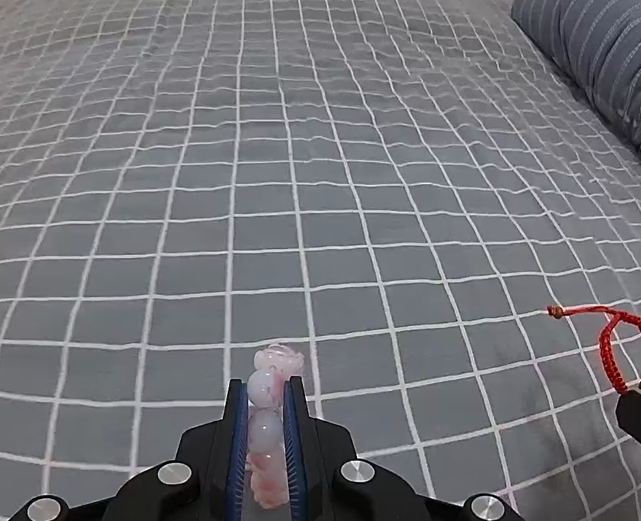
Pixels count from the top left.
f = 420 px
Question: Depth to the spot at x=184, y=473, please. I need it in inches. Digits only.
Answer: 2.7

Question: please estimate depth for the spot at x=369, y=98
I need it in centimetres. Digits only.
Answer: 48.8

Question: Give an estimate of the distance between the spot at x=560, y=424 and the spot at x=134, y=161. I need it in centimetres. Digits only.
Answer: 39.8

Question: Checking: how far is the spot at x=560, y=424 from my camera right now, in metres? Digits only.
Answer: 0.220

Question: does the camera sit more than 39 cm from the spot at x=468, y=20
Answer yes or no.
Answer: Yes.

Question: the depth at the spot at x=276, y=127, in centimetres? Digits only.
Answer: 41.4

